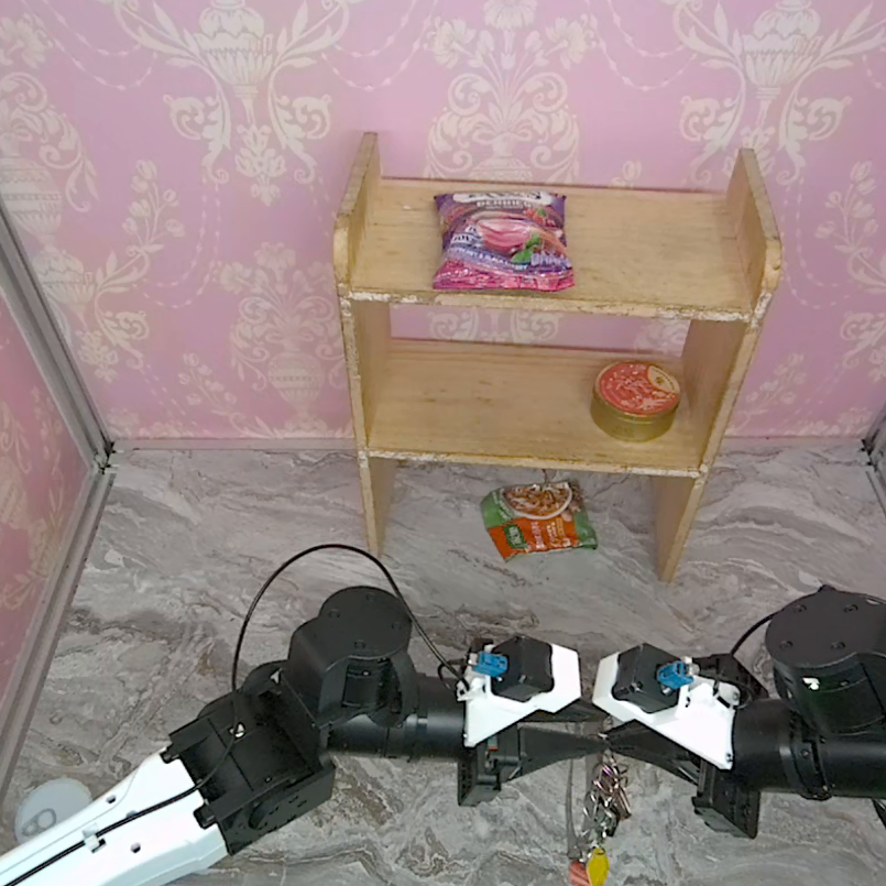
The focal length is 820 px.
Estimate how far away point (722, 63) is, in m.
0.86
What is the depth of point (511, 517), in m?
1.13
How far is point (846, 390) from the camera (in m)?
1.19
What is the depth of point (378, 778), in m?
0.91
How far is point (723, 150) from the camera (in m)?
0.92
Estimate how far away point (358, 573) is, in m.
1.08
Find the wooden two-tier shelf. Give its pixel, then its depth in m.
(708, 264), 0.796 m
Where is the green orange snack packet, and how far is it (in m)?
(525, 516), 1.127 m
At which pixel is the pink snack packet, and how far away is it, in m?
(489, 241), 0.769 m
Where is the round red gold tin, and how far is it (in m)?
(634, 402), 0.930 m
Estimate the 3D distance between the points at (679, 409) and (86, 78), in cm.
74.3
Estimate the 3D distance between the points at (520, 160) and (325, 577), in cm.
56.5
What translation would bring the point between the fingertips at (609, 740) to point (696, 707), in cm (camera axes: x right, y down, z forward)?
2.8, -5.0, -11.4
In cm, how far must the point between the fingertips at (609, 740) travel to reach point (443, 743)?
13.1
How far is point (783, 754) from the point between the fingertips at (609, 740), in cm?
14.1
